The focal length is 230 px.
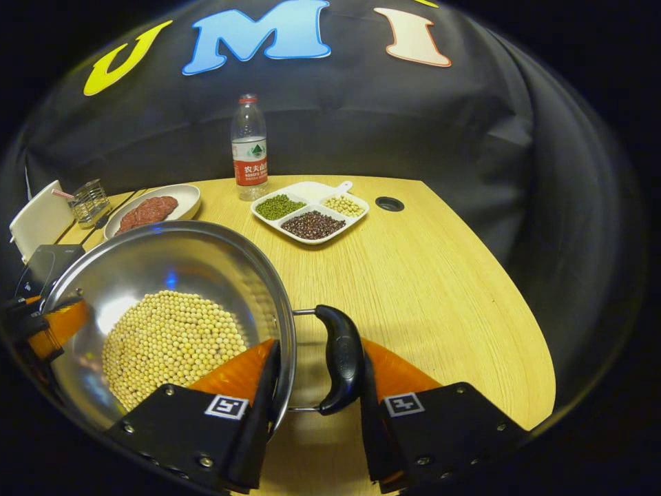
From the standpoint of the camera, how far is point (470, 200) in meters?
0.530

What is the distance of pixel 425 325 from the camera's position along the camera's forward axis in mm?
200

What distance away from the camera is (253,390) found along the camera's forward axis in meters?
0.076

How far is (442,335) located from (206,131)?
0.604 m

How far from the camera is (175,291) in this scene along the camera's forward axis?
200mm

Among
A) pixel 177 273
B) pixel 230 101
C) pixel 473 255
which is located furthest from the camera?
pixel 230 101

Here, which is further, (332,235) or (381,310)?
(332,235)

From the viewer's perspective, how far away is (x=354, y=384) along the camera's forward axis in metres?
0.094

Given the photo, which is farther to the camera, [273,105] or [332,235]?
[273,105]

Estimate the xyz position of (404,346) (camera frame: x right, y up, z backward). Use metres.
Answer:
(0.072, -0.105, -0.181)

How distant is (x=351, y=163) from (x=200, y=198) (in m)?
0.340

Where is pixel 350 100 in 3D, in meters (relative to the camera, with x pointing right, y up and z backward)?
(0.051, 0.362, -0.374)

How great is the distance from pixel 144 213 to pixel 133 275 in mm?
181

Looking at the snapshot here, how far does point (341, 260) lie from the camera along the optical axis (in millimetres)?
272

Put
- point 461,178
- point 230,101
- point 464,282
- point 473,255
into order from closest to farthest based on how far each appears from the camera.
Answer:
point 464,282 < point 473,255 < point 230,101 < point 461,178

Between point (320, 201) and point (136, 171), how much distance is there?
0.542m

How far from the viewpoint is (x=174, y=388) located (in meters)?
0.056

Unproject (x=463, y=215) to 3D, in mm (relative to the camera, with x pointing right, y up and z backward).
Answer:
(394, 109, -563)

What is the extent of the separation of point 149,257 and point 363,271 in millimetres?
256

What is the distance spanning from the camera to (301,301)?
0.718ft

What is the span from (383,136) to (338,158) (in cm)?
12.3

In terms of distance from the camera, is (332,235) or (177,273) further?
(332,235)

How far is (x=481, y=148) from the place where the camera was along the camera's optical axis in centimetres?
42.5
